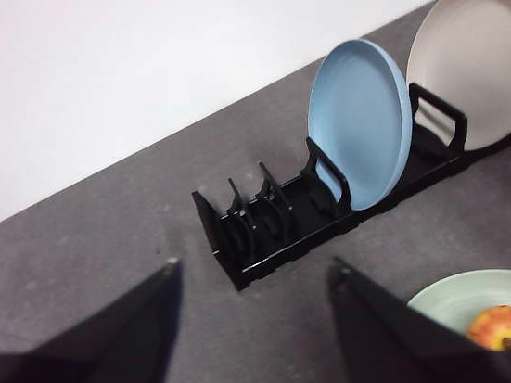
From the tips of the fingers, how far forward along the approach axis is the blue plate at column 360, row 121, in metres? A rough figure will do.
0.41 m

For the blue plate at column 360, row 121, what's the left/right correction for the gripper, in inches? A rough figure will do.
5 in to the right

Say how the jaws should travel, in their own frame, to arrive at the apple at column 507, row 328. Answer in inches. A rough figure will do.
8 in to the right, 6 in down and 6 in forward

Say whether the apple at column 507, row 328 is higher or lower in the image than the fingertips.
lower

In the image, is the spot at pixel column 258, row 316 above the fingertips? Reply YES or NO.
NO

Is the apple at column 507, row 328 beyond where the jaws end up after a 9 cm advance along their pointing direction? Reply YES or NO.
YES

